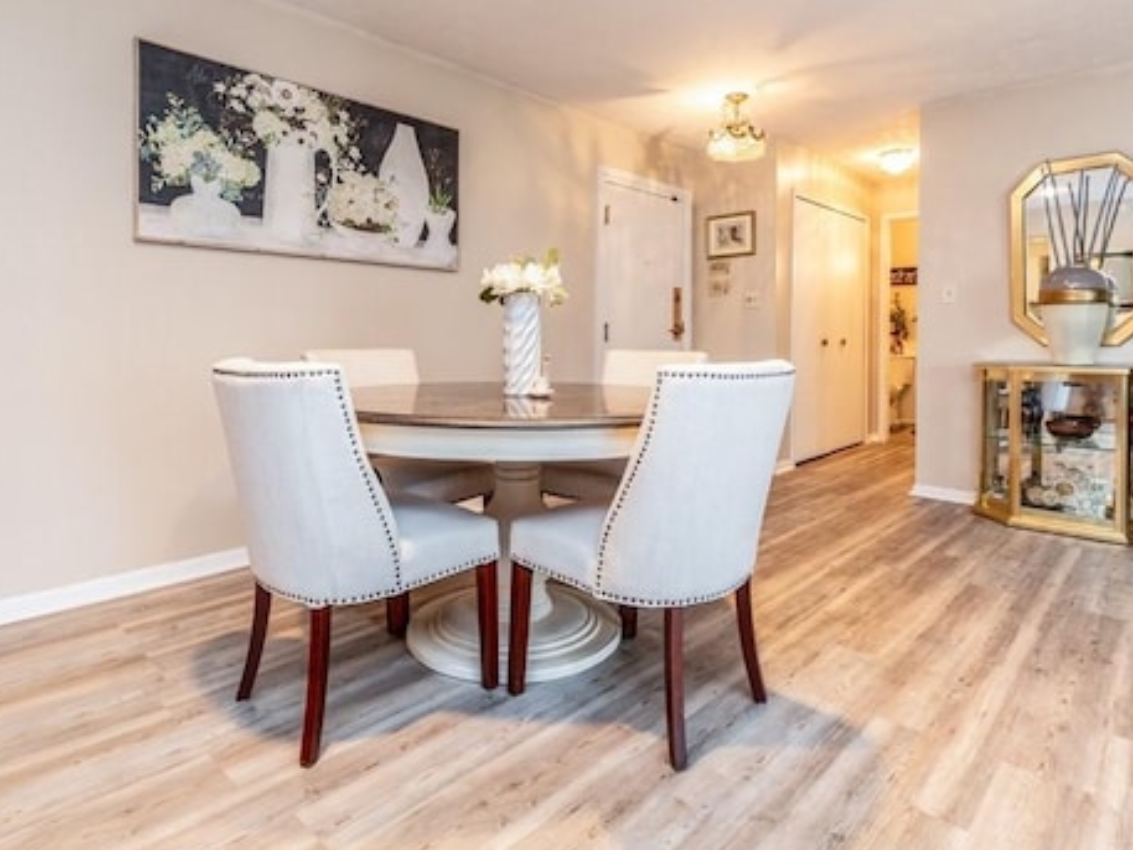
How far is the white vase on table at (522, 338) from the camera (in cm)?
218.4
